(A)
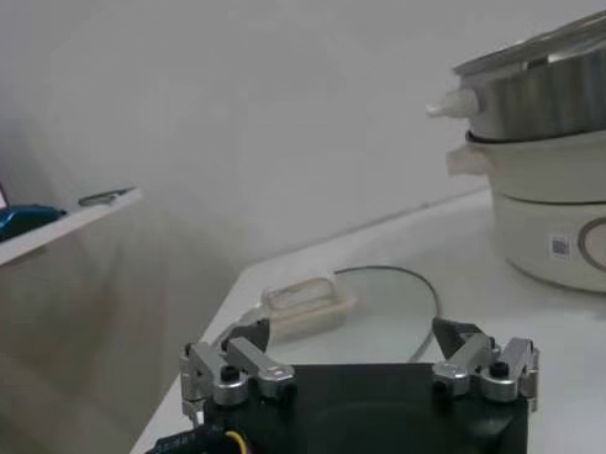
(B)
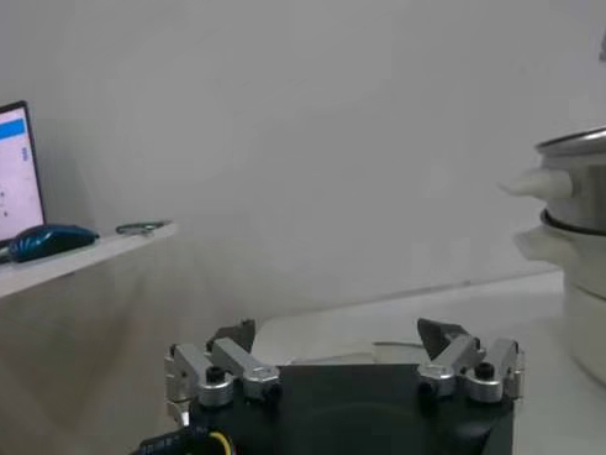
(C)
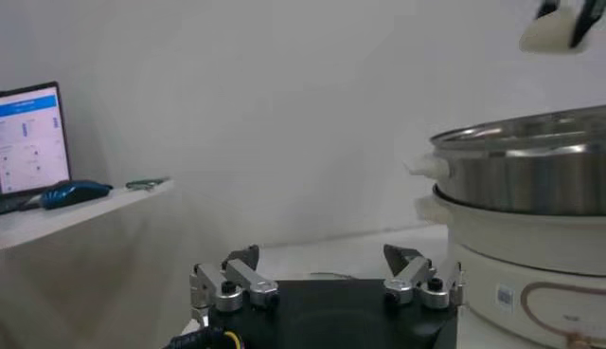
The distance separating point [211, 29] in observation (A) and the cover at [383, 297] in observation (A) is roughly 52.8 centimeters.
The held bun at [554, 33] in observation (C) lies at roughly 39.7 centimeters from the camera.
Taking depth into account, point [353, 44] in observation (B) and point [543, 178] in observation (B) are 42.2 centimeters apart.
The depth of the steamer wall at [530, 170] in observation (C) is 28.8 centimeters.
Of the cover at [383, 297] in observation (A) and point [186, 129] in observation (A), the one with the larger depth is point [186, 129] in observation (A).
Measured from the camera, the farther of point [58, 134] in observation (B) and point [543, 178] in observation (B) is point [58, 134] in observation (B).
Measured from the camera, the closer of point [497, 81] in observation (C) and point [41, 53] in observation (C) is point [497, 81] in observation (C).
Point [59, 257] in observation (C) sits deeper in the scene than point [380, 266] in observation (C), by 28.4 centimeters.
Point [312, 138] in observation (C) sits 71.8 centimeters from the camera.
